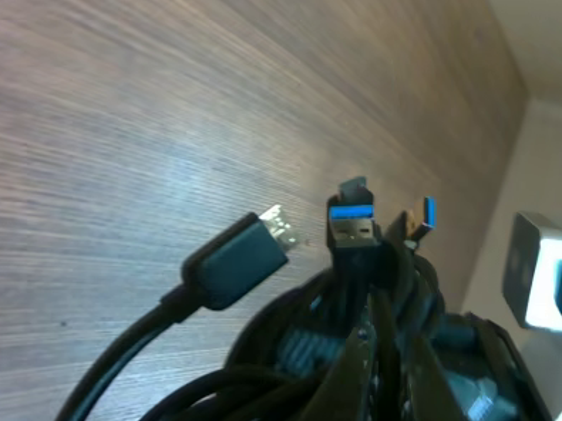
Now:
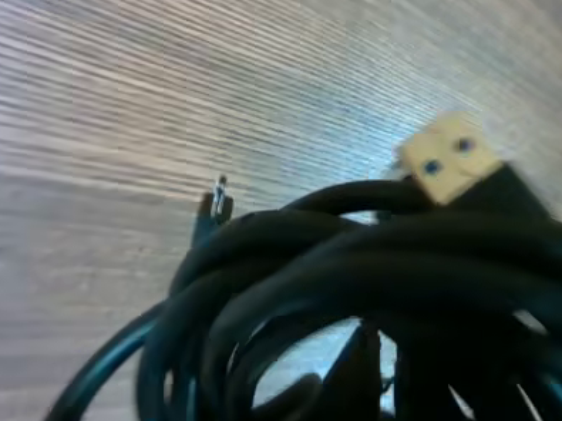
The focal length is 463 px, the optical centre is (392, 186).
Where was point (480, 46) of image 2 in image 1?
[244, 85]
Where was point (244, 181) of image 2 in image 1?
[21, 195]
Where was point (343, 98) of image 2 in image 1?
[120, 126]
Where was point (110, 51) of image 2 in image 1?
out of view
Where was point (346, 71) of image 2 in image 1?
[121, 104]
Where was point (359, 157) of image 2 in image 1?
[135, 173]
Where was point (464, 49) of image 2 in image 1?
[230, 87]
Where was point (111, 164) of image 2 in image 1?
out of view
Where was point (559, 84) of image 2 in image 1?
[316, 115]
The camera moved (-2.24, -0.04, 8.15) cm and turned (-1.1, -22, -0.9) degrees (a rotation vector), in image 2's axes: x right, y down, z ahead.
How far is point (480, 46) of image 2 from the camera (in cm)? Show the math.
Same point in image 1: (244, 85)
Lens distortion: small
With the camera's turn undone = (244, 85) rotated by (1.1, 22, 0.9) degrees = (428, 79)
Parallax in x = 428 - 480 = -52 px
Pixels from centre = 428 - 392 = 36 px
Depth = (focal length * move right - pixels from centre * move ahead) / parallax = (463 * (-2.24) - 36 * 8.15) / (-52) = (-1037.12 - 293.4) / (-52) = -1330.52 / (-52) = 25.6 cm
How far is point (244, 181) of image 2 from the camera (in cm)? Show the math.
Same point in image 1: (21, 195)
Lens distortion: too large to triangulate
Depth by eye: about 19.3 cm
